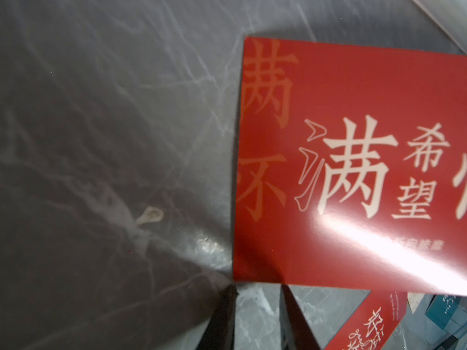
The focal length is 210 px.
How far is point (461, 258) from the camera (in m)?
0.094
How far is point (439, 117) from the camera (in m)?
0.084
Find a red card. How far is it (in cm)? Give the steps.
Position in the image: (400, 151)
Opposite edges: (391, 290), (407, 50)
Size in the image = √((407 − 391)² + (290 − 50)²) = 241 px
True size ≈ 9.7 cm
Distance = focal length × true size / size in the image = 210 × 9.7 / 241 = 8.5 cm
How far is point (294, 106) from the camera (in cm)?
7.9
